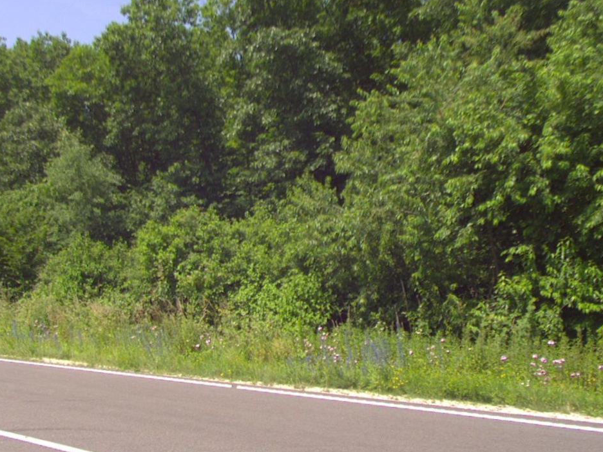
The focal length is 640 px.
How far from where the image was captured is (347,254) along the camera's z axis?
15545 millimetres

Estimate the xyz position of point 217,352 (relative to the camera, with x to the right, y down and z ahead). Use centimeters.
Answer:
(-175, 256, 1309)

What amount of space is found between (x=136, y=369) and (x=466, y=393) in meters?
5.69

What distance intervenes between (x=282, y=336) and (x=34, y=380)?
4.89 metres

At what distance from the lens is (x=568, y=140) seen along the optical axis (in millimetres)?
11973

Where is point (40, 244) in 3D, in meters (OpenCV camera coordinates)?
(-10.14, 0.69, 24.00)

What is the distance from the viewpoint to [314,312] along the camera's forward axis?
1512 cm

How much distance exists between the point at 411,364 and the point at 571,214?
447 cm

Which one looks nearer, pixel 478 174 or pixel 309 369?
pixel 309 369

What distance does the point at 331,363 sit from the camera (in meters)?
9.81

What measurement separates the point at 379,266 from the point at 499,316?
246 cm

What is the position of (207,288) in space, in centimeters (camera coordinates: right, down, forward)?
(-251, 161, 1687)

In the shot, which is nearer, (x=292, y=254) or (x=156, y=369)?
(x=156, y=369)

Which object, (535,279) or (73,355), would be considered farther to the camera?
(73,355)

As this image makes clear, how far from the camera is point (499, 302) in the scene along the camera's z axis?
1335 cm

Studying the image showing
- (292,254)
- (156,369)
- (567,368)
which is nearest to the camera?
(567,368)

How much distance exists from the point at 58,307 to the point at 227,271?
17.4 feet

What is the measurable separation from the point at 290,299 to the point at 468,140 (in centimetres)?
512

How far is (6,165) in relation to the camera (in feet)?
100

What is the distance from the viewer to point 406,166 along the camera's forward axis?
44.3 feet

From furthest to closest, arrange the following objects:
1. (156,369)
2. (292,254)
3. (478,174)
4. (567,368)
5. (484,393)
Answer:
(292,254) > (478,174) > (156,369) > (567,368) > (484,393)

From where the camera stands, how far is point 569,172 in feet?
39.4

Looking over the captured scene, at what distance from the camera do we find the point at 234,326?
16087mm
